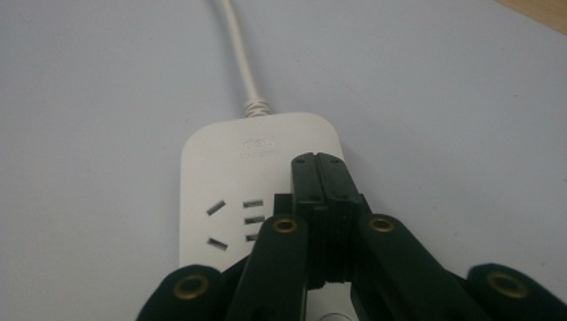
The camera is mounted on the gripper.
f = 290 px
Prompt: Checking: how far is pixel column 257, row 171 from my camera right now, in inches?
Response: 4.5 inches

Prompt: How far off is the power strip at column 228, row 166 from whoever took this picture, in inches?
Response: 4.6 inches

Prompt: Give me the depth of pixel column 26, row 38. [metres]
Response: 0.194 metres

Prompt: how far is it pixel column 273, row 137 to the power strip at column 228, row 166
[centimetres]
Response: 2.2 centimetres

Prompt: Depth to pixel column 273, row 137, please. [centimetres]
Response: 12.2 centimetres

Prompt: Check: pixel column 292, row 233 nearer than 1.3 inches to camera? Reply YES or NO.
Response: NO

